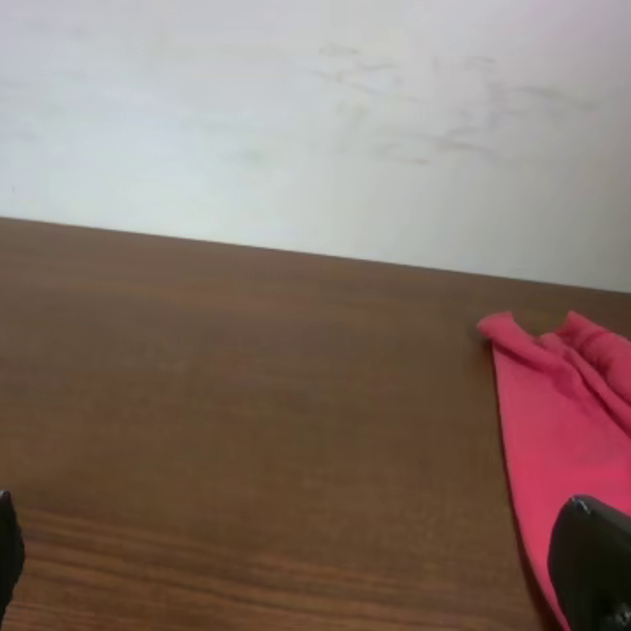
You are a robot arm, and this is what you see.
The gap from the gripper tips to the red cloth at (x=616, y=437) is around 14.0 inches.
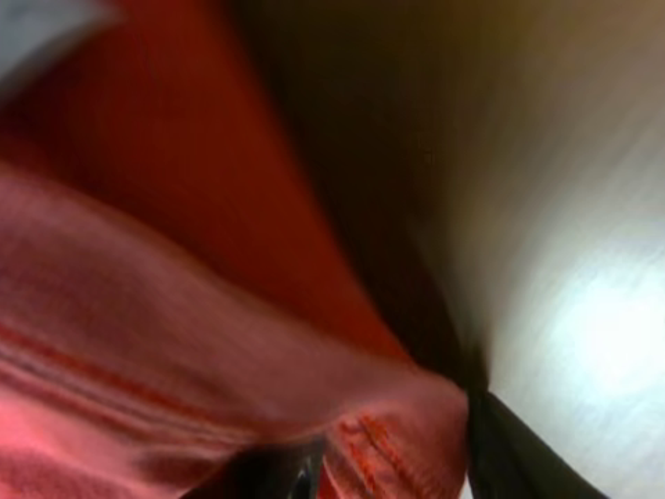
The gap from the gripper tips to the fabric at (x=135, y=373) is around 2.1 inches.
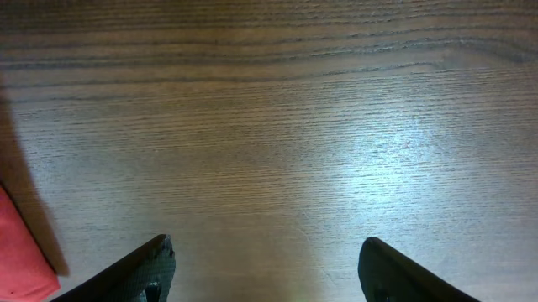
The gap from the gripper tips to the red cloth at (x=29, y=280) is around 9.8 inches.
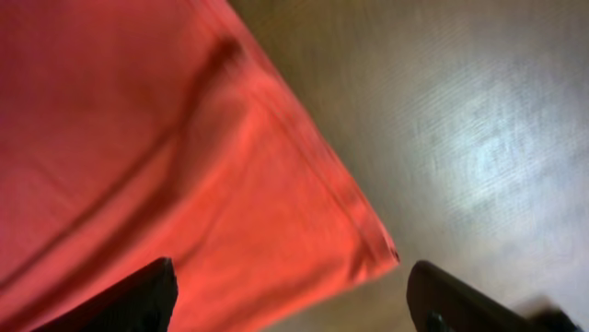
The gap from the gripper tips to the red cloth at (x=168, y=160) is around 4.9 inches.
